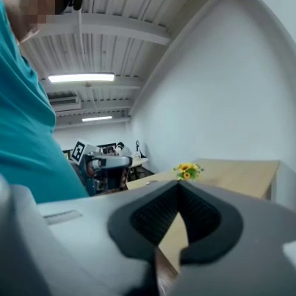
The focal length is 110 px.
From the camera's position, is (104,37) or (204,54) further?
(104,37)

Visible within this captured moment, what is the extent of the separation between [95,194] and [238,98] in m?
1.185

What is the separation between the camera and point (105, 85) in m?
2.535

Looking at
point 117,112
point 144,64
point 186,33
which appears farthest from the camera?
point 117,112

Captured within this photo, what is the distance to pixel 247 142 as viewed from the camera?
29.53 inches

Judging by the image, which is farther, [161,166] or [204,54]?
[161,166]

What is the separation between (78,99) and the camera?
336.9cm

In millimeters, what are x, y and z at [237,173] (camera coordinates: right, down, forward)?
(628, 216, 645)

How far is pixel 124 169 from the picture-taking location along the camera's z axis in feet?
1.046

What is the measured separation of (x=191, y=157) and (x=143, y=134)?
226.6cm

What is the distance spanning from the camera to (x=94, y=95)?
3587mm

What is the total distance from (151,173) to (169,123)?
7.337 feet

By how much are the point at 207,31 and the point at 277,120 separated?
1264mm

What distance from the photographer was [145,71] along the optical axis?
2.432 meters

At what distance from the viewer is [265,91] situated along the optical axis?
0.476 m

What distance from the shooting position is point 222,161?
38.68 inches

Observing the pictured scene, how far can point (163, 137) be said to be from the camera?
2.361 m

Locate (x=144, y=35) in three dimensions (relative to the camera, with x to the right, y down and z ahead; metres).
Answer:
(-0.155, -1.609, 1.166)

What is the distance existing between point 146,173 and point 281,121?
150.13 inches

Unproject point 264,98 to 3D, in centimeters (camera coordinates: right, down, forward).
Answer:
(88.8, -36.2, 50.4)

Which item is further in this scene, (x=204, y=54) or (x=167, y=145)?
(x=167, y=145)

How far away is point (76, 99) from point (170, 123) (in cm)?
318.9

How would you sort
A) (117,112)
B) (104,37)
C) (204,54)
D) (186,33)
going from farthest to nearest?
(117,112)
(104,37)
(186,33)
(204,54)
